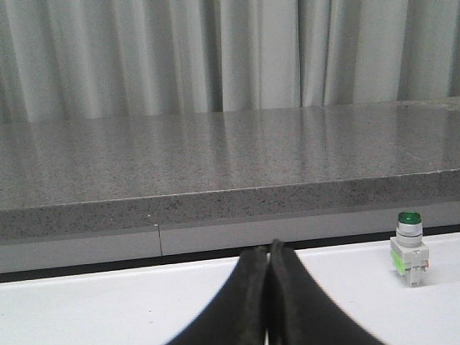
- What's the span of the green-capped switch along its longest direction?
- 8 centimeters.
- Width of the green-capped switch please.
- 4 centimeters.
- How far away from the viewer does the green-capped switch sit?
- 45 centimeters.
